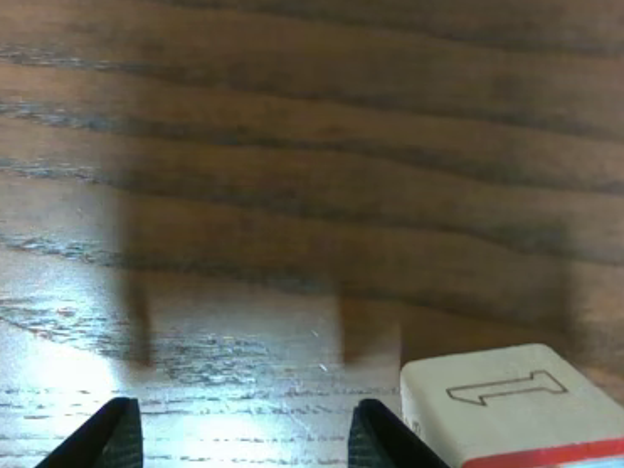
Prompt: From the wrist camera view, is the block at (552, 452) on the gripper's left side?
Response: No.

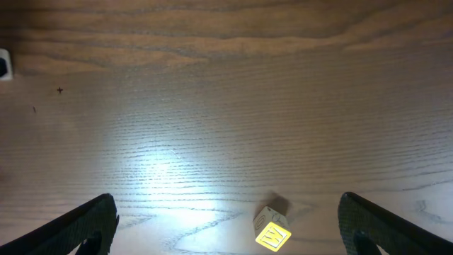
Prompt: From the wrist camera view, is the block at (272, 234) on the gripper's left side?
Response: No.

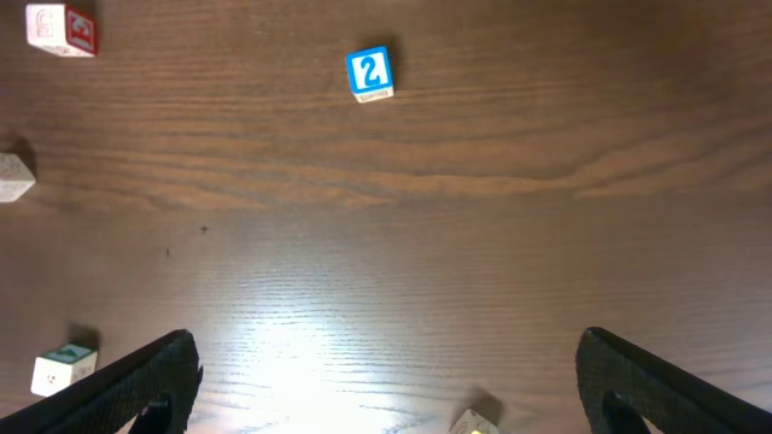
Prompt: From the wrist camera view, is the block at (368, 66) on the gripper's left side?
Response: Yes.

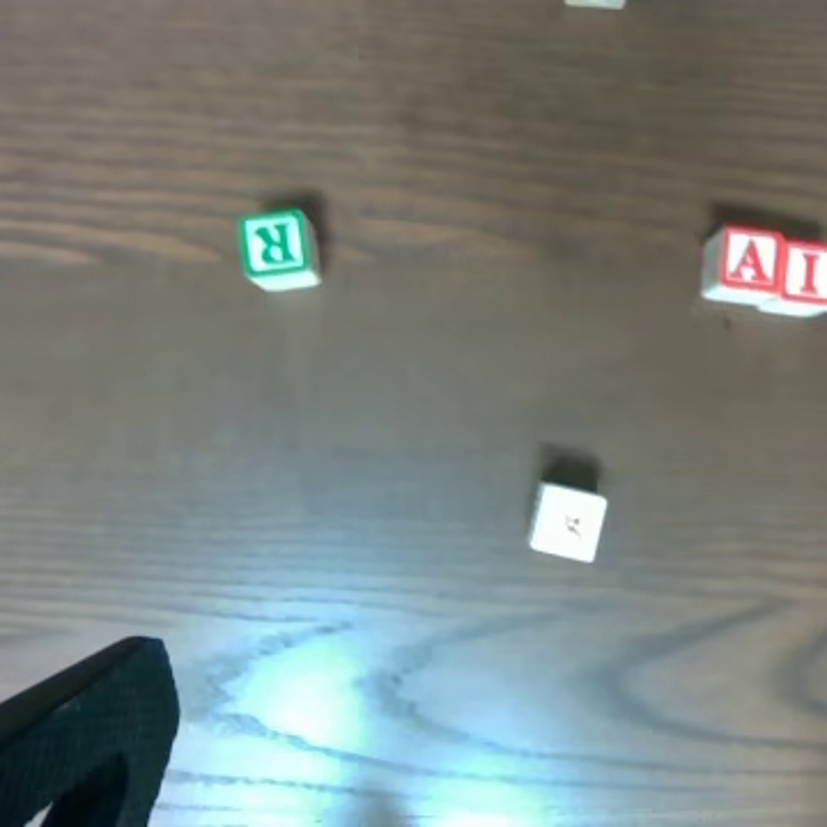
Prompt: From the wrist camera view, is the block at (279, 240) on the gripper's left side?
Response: Yes.

